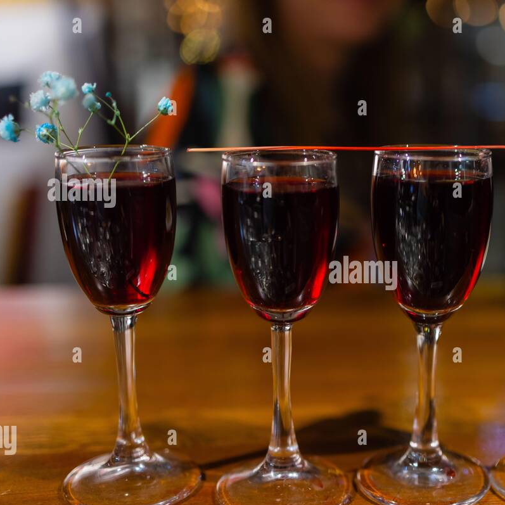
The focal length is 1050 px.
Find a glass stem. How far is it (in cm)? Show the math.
Location: (127, 395)
Endpoints: (123, 315), (131, 460)
Size in pixels = sqrt((131 - 123)**2 + (460 - 315)**2) = 145 px
True size ~ 5.9 cm
Distance from the camera = focal length * true size / size in pixels = 1050 * 5.9 / 145 = 42.7 cm
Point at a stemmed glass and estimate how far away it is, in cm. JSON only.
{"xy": [282, 295], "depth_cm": 40.2}
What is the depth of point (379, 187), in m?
0.411
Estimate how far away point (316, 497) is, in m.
0.405
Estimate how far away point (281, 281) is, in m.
0.399
